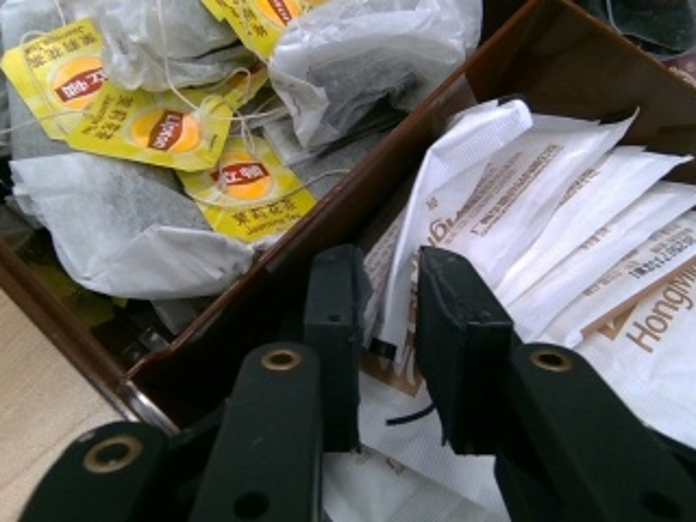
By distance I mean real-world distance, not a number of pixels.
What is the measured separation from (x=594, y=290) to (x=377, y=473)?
0.196 feet

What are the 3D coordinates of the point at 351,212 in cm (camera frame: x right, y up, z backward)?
(0.1, 1.0, -9.4)

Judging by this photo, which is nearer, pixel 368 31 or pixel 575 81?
pixel 368 31

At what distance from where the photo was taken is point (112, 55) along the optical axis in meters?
0.095

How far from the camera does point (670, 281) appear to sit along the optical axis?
0.354ft

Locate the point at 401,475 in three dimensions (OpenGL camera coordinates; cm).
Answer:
(1.1, -4.5, -9.9)

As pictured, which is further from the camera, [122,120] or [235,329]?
[122,120]

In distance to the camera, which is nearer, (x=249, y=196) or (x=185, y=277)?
(x=185, y=277)

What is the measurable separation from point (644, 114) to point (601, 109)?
0.010 m

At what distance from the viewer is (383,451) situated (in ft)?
0.312

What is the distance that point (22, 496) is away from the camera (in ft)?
0.375

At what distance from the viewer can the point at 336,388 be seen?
0.230 ft

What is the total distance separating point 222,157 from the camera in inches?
4.38

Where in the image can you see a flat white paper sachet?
[451,183]

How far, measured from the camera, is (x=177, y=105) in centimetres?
11.1

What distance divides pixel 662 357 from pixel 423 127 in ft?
0.227

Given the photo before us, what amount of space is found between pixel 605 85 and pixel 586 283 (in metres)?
0.054

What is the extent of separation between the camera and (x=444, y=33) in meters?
0.102
